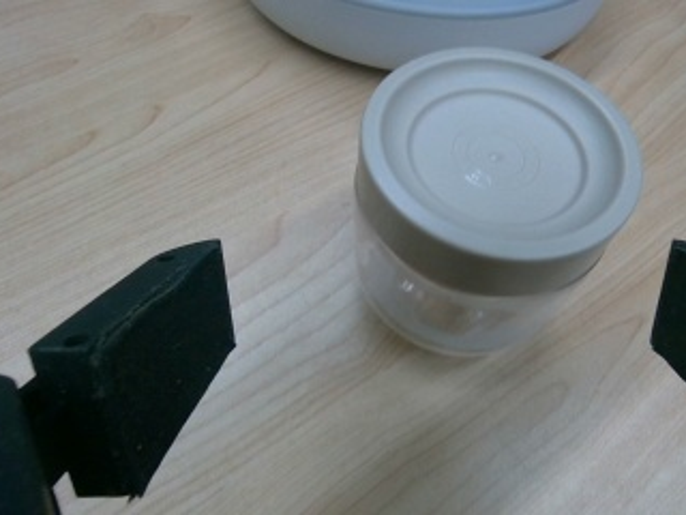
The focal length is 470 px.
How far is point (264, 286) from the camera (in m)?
0.19
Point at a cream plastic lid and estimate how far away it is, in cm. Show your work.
Pixel: (498, 179)
Endpoints: (360, 157), (639, 188)
Size in the image = sqrt((639 - 360)^2 + (188 - 157)^2) = 281 px
True size: about 7.4 cm
Depth = focal length * true size / size in the image = 470 * 7.4 / 281 = 12.4 cm
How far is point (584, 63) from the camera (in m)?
0.29
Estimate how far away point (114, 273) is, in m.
0.19
